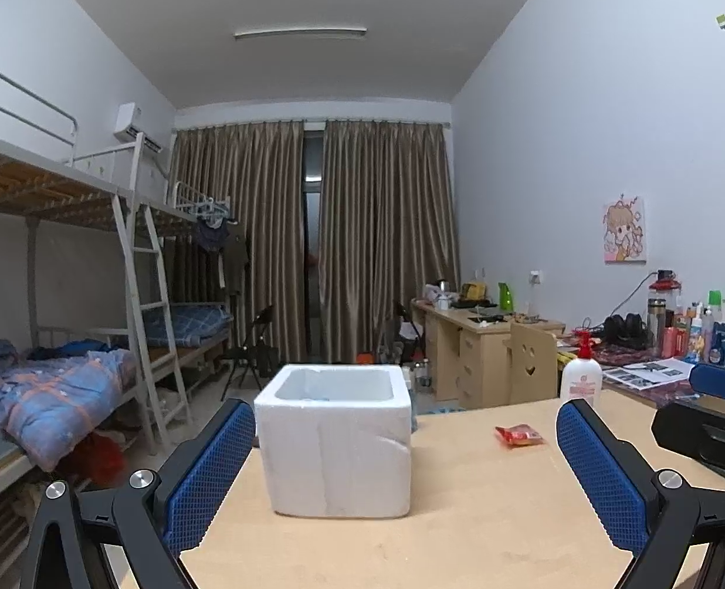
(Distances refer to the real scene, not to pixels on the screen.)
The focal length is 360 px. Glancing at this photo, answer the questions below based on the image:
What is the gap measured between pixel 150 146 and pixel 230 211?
118.5 cm

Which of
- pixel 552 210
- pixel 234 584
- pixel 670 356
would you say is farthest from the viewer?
pixel 552 210

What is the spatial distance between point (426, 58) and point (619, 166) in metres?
2.39

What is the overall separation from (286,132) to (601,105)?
127.45 inches

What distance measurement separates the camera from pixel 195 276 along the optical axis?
3.73m

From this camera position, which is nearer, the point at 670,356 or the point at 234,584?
the point at 234,584

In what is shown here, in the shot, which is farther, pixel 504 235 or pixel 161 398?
pixel 504 235

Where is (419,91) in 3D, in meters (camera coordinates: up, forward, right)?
(2.298, 3.586, 0.589)

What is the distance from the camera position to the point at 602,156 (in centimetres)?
144.2

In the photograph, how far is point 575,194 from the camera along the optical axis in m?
1.72

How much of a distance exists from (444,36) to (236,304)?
131.35 inches

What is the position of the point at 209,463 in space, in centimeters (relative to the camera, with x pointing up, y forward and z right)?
(-4.4, 8.2, -4.2)

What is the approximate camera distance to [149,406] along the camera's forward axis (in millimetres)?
1760

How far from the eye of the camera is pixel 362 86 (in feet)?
11.54

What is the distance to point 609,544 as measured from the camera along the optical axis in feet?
0.85

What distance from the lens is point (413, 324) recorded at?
3.26 meters

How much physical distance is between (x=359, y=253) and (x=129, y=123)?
2.69 meters

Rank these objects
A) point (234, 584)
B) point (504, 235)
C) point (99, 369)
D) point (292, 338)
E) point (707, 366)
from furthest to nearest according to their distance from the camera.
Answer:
point (292, 338) → point (504, 235) → point (99, 369) → point (234, 584) → point (707, 366)

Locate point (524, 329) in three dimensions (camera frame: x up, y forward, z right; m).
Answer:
(-0.133, 1.259, 0.607)

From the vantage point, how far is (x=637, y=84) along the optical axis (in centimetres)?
107.6

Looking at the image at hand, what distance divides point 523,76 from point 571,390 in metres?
2.50

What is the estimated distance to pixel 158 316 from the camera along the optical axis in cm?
311.6

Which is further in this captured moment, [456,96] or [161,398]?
[456,96]
